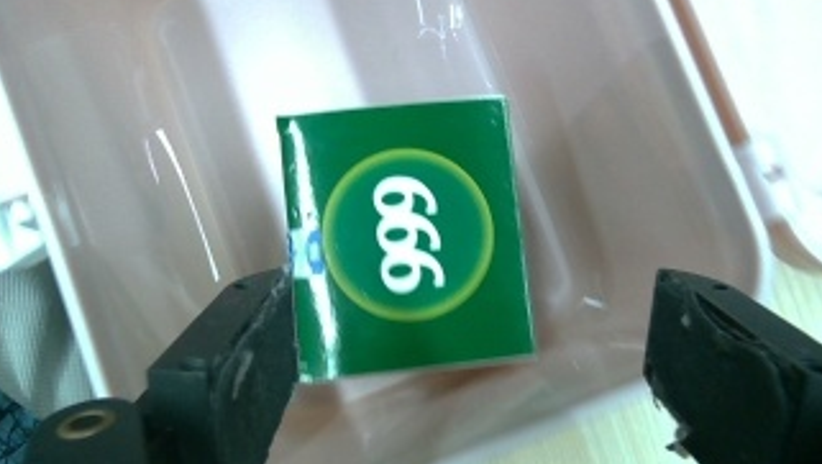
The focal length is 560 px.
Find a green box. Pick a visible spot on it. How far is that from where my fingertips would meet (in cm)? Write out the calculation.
Where the fingertips would meet: at (465, 309), depth ~ 11.2 cm
Green box: at (398, 170), depth ~ 18.2 cm
Ahead = object depth - fingertip depth = 18.2 - 11.2 = 7.0 cm
Right of the fingertips ~ -1.6 cm
Down from the fingertips ~ -4.0 cm
Total distance = sqrt(ahead**2 + right**2 + down**2) = sqrt(7.0**2 + (-1.6)**2 + (-4.0)**2) = 8.2 cm
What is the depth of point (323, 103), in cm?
25.6
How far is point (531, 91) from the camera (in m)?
0.254
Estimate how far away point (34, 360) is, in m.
0.324
